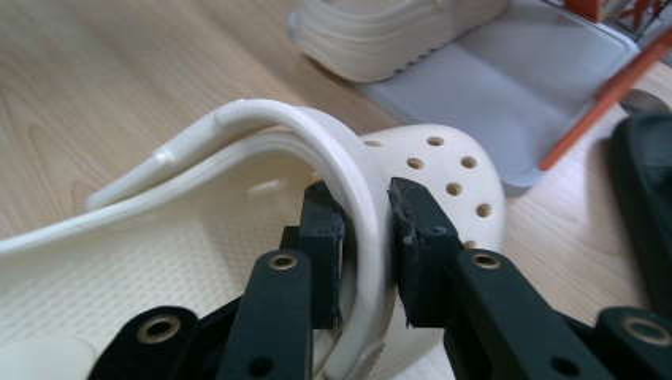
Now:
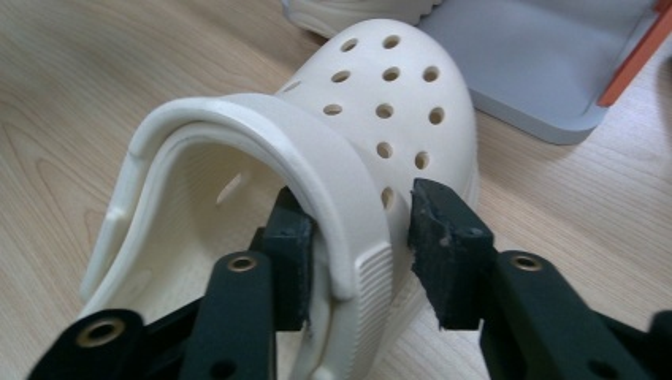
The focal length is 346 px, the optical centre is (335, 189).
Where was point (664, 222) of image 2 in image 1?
[571, 272]
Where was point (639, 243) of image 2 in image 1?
[549, 286]
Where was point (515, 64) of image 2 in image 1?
[479, 120]
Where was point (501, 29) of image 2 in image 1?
[473, 88]
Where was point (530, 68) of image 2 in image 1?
[490, 127]
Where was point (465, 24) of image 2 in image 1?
[444, 77]
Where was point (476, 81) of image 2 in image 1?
hidden
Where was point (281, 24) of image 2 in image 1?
[284, 43]
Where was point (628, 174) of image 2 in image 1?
[551, 229]
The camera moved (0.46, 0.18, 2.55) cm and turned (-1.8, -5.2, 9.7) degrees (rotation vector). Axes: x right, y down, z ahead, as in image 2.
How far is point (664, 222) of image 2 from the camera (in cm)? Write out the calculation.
In image 1: (571, 272)
Lens distortion: small
With the camera's turn undone = (571, 272) rotated by (1.8, 5.2, -9.7) degrees = (629, 220)
Disparity in x = 629 - 664 = -35 px
Pixels from centre = 629 - 335 = 294 px
Depth = (focal length * move right - pixels from centre * move ahead) / disparity = (346 * 0.46 - 294 * 2.55) / (-35) = (159.16 - 749.7) / (-35) = -590.54 / (-35) = 16.9 cm
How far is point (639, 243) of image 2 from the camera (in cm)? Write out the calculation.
In image 1: (549, 286)
Lens distortion: small
With the camera's turn undone = (549, 286) rotated by (1.8, 5.2, -9.7) degrees = (607, 238)
Disparity in x = 607 - 639 = -32 px
Pixels from centre = 607 - 335 = 272 px
Depth = (focal length * move right - pixels from centre * move ahead) / disparity = (346 * 0.46 - 272 * 2.55) / (-32) = (159.16 - 693.6) / (-32) = -534.44 / (-32) = 16.7 cm
